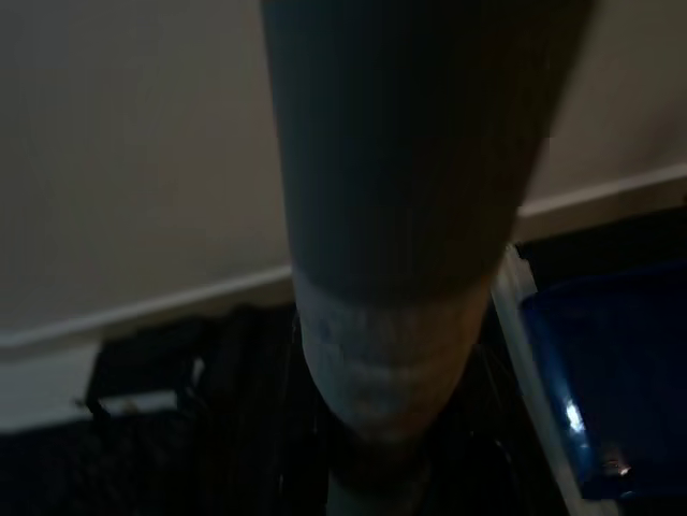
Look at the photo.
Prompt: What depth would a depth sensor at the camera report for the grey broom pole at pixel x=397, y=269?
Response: 5.2 cm

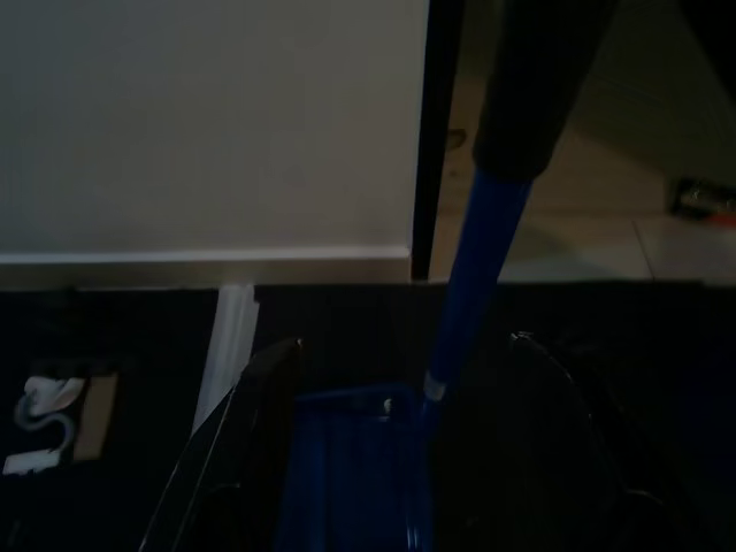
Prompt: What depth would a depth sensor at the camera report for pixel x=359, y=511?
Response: 60.3 cm

